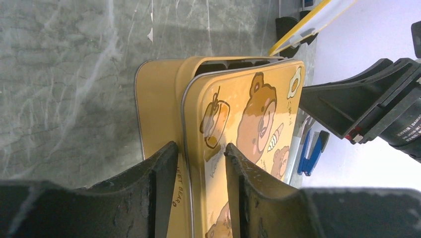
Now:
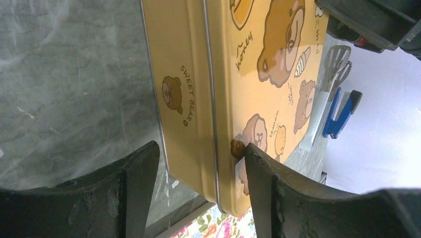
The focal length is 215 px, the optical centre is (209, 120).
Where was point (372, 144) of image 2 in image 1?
[342, 179]
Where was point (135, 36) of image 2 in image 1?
[130, 128]
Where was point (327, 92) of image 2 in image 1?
[299, 137]
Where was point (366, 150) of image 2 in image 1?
[337, 185]
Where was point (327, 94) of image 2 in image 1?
[299, 139]
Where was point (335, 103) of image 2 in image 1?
[307, 143]
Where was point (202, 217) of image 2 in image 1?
out of view
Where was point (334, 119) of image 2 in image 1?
[307, 158]
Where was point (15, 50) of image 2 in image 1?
[27, 163]
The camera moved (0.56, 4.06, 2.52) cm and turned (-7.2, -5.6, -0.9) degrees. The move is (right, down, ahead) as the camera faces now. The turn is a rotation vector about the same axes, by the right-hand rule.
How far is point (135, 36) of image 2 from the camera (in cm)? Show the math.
Match in image 1: (130, 128)
Lens distortion: small
Without the rotation = (130, 128) rotated by (7.2, 5.6, 0.9) degrees = (153, 100)
Disparity in y = 100 - 36 = 64 px
Pixels from centre = 100 - 120 = -20 px
Depth = (focal length * move down - pixels from centre * move ahead) / disparity = (215 * 4.06 - (-20) * 2.52) / 64 = (872.9 - (-50.4)) / 64 = 923.3 / 64 = 14.4 cm
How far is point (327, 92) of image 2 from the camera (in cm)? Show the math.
Match in image 1: (299, 137)
Lens distortion: small
Without the rotation = (299, 137) rotated by (7.2, 5.6, 0.9) degrees = (325, 112)
Disparity in y = 112 - 92 = 20 px
Pixels from centre = 112 - 120 = -8 px
Depth = (focal length * move down - pixels from centre * move ahead) / disparity = (215 * 4.06 - (-8) * 2.52) / 20 = (872.9 - (-20.16)) / 20 = 893.06 / 20 = 44.7 cm
